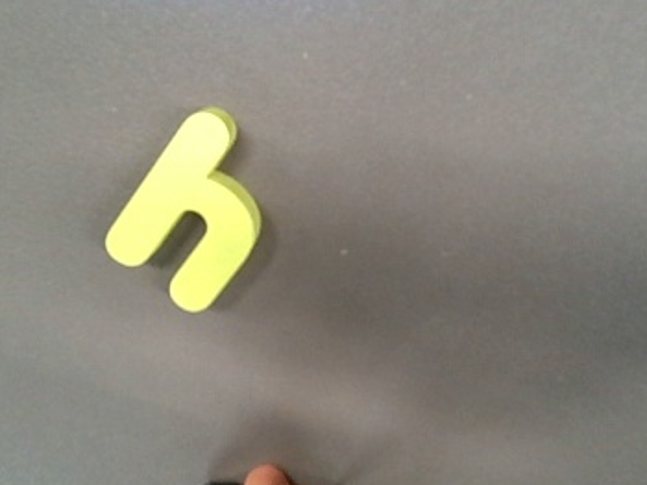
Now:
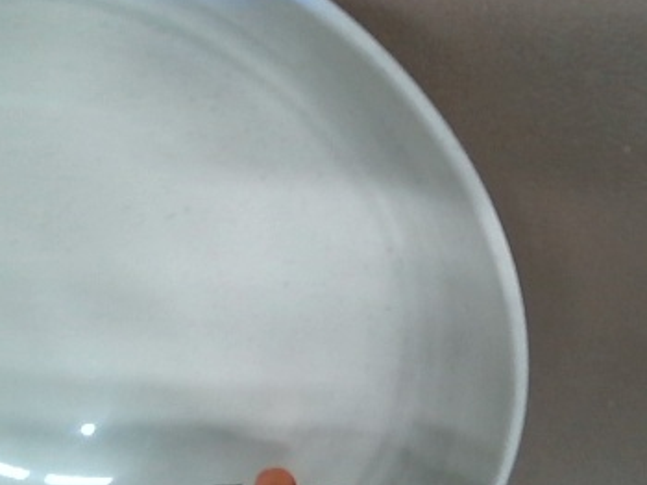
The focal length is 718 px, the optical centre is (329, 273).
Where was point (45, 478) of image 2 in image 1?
out of view
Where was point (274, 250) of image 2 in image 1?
out of view
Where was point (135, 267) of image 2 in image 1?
out of view
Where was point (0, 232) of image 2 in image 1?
out of view
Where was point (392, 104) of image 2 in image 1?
out of view
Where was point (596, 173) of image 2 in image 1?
out of view
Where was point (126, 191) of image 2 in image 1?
out of view
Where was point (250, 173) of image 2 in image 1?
out of view
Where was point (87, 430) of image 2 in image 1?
out of view
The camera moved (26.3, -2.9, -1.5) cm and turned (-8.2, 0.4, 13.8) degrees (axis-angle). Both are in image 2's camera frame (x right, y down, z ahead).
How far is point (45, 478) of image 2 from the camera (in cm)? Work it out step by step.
Same point in image 1: out of view, so can't triangulate
Depth by eye ≈ 17.5 cm
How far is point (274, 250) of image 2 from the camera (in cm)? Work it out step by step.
Same point in image 1: out of view, so can't triangulate
Depth by eye ≈ 14.7 cm
